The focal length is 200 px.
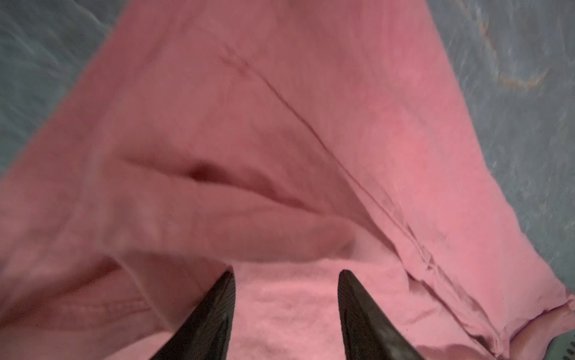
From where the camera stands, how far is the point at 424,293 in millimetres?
139

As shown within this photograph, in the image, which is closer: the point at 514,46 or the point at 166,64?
the point at 166,64

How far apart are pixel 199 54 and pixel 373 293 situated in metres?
0.151

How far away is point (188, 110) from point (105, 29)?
32 mm

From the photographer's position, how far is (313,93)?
0.095 m

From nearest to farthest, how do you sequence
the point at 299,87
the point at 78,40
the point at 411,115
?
the point at 78,40 < the point at 299,87 < the point at 411,115

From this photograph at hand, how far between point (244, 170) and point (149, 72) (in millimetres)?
48

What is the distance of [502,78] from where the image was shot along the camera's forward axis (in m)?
0.154

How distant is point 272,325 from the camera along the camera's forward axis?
0.363ft

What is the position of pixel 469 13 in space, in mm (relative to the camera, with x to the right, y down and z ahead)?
(114, -92, 126)

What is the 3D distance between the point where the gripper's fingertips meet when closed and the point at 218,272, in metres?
0.032

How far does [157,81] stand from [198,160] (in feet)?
0.098

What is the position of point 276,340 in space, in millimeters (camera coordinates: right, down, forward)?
(-6, 90, 115)

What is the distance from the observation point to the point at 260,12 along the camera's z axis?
80mm

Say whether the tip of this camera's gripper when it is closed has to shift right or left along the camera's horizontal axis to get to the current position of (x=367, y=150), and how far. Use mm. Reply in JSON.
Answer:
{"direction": "right", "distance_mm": 46}

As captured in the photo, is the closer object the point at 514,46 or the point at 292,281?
the point at 292,281

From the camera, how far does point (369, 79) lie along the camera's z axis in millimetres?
105

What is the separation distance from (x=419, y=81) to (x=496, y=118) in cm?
10.0

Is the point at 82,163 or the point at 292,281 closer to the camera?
the point at 82,163

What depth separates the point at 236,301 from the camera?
99 millimetres

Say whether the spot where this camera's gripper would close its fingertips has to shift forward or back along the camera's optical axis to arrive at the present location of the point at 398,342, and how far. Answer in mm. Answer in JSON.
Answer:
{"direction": "back", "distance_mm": 37}

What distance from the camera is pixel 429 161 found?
0.432ft

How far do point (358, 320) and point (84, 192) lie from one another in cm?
10.5

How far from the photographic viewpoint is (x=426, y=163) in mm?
131

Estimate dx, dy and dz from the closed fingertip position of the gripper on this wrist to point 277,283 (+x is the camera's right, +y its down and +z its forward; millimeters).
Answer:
(-4, 3, 9)

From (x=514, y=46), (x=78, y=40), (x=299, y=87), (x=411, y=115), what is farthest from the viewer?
(x=514, y=46)

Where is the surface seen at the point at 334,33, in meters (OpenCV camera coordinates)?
(0.021, -0.059, 0.093)
